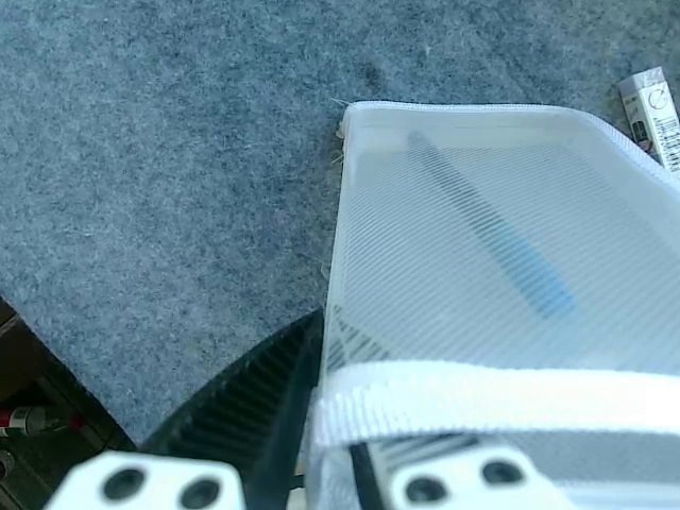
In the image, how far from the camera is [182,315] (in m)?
0.263

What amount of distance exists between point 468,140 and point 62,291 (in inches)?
9.04

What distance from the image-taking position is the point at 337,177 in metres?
0.256

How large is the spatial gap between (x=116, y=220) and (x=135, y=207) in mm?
13

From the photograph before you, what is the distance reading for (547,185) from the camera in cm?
22.6

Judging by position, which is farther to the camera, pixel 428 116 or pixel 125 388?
pixel 125 388

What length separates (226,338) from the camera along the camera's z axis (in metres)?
0.263

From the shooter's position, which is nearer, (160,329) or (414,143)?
(414,143)

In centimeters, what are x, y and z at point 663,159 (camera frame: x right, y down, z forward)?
(15.7, -4.6, 23.3)

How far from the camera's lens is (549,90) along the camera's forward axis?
249mm

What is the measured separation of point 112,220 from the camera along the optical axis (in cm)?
26.2

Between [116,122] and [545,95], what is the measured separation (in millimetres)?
226

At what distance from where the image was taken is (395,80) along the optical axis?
0.251m

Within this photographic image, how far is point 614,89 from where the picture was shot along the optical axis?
24.7cm

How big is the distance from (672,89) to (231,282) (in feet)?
0.819

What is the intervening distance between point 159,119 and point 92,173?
0.154ft

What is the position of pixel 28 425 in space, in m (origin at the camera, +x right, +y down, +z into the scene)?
(-0.621, 0.338, 0.959)

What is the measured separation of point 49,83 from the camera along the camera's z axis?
25.8 cm

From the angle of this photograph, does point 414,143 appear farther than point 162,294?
No

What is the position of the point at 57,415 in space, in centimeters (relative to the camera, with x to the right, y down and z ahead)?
(-58.1, 33.0, 99.6)

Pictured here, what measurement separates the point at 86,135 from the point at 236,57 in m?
0.091
